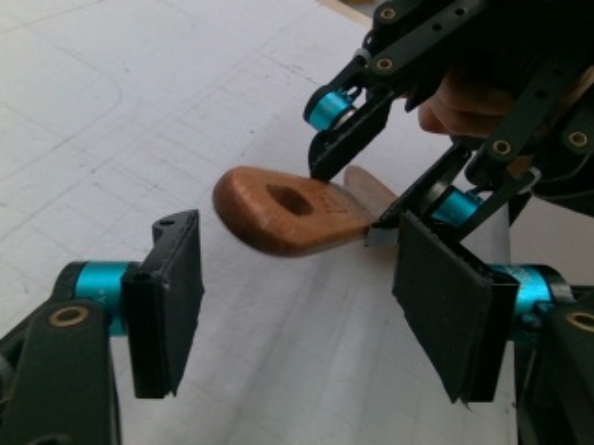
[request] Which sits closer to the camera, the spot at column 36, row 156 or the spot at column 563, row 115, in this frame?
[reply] The spot at column 563, row 115
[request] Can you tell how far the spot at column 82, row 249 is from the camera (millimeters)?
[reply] About 175 millimetres
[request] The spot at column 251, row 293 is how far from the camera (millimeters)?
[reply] About 195 millimetres
